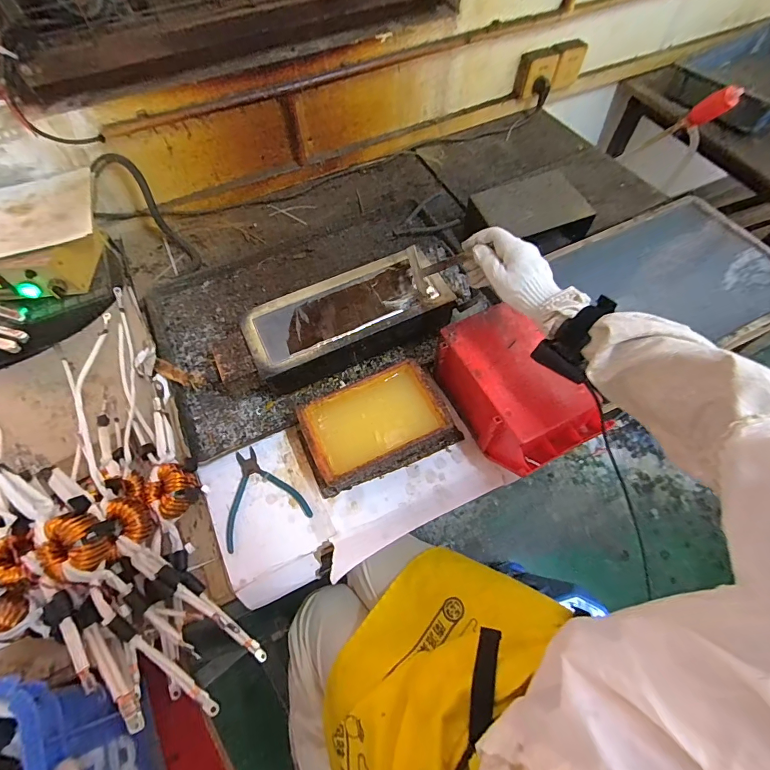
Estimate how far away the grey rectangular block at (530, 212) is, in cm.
82.5
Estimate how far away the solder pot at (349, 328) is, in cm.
68.3
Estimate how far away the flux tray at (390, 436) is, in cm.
60.2
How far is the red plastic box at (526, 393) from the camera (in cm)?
58.5
